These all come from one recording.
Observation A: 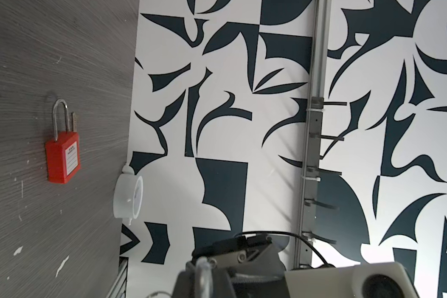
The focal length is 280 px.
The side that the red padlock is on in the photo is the left.
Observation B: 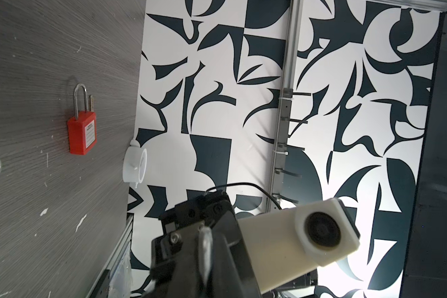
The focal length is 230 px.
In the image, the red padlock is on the left.
